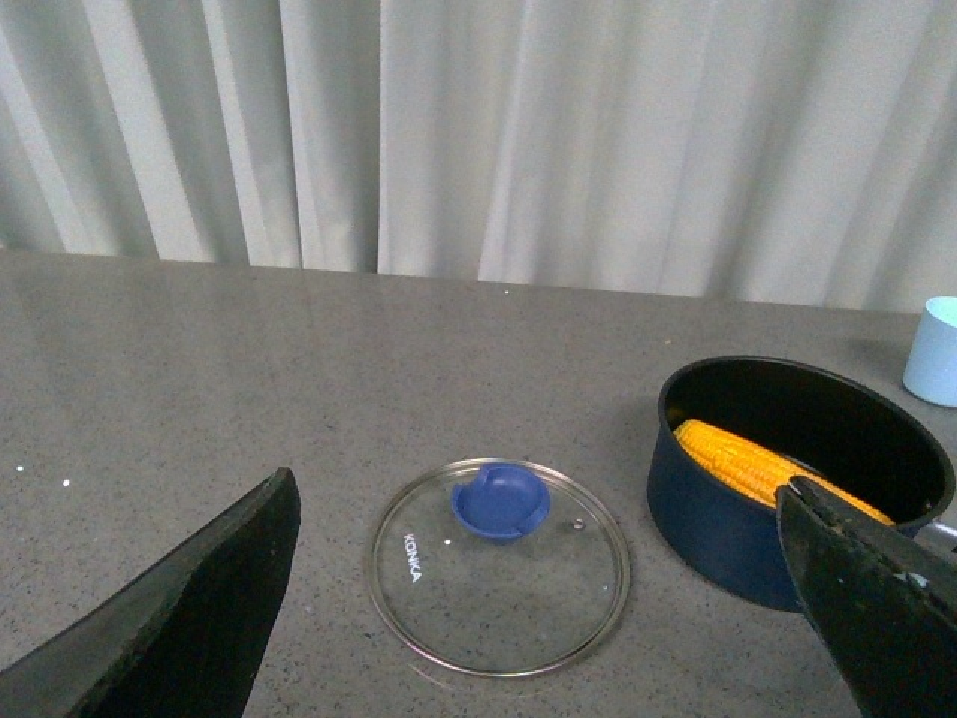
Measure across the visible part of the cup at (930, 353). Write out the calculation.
Real size ≈ 9.4 cm
Endpoints: (930, 299), (930, 401)
Apparent size = 401 − 299 = 102 px
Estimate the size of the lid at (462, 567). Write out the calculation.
Real size ≈ 16.7 cm
Endpoints: (367, 567), (628, 567)
Apparent size = 628 − 367 = 261 px
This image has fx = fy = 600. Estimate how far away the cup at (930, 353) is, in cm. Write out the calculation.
Distance from the camera = focal length × real size / apparent size = 600 × 9.4 / 102 = 55.3 cm
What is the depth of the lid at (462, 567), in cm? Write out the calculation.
Distance from the camera = focal length × real size / apparent size = 600 × 16.7 / 261 = 38.4 cm
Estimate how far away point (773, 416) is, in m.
0.459
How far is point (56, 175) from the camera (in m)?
0.725
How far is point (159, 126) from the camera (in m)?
0.680
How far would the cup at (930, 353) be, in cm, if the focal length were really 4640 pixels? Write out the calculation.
Distance from the camera = focal length × real size / apparent size = 4640 × 9.4 / 102 = 427.6 cm
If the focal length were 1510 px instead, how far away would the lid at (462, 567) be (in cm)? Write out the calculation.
Distance from the camera = focal length × real size / apparent size = 1510 × 16.7 / 261 = 96.6 cm
